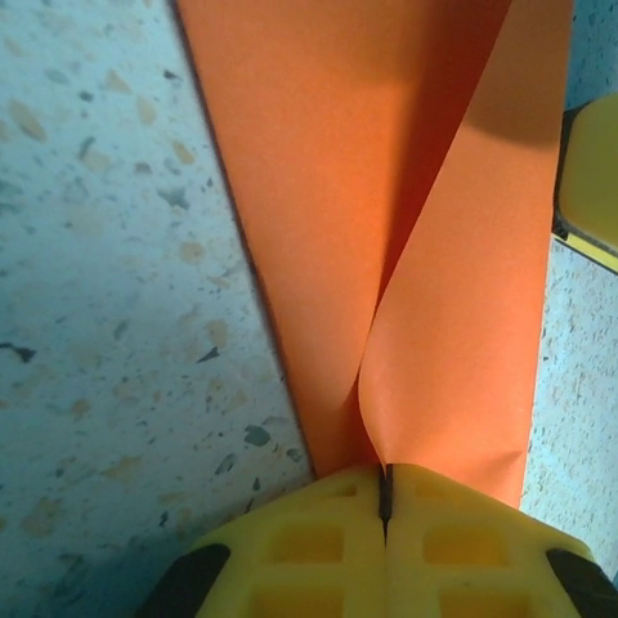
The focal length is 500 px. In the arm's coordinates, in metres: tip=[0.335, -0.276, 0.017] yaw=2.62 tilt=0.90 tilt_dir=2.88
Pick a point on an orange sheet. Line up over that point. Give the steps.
Orange sheet: at (389, 170)
Where the gripper would land: (361, 479)
Error right in the image ≈ 0.002 m
Error up in the image ≈ 0.058 m
Image right, in the arm's axes = (cos(yaw), sin(yaw)) = (cos(2.62), sin(2.62)) = (-0.867, 0.498)
Image up, in the arm's axes = (-sin(yaw), cos(yaw)) = (-0.498, -0.867)
Move = error right × image right + error up × image up = 0.002 × (-0.867, 0.498) + 0.058 × (-0.498, -0.867) = (-0.031, -0.049) m
New position = tip + move = (0.335, -0.276) + (-0.031, -0.049) = (0.304, -0.325) m
Length of the move = √((-0.031)² + (-0.049)²) = 0.058 m
Already lined up (within 0.02 m)? 0.058 ≥ 0.02, so no
